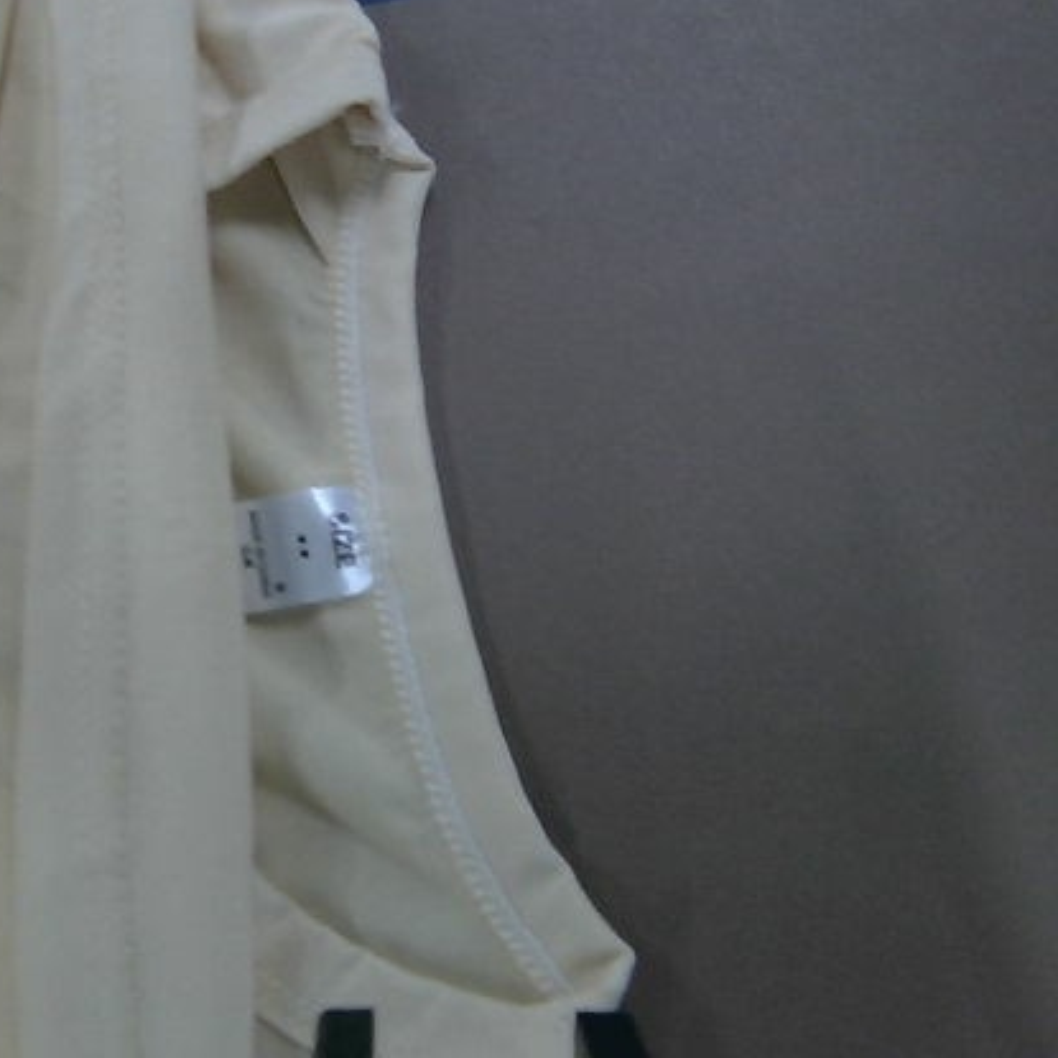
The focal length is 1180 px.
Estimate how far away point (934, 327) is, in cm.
21.8
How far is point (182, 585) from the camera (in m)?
0.196
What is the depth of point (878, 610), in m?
0.208
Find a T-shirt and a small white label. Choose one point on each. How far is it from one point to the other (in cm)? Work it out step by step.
T-shirt: pixel (21, 689), depth ≈ 19.4 cm
Small white label: pixel (304, 554), depth ≈ 21.8 cm
Difference in the image plane ≈ 4.9 cm
Depth difference = 21.8 − 19.4 = 2.4 cm
Straight-line distance = √(difference in the image plane² + depth difference²) = √(4.9² + 2.4²) = 5.5 cm
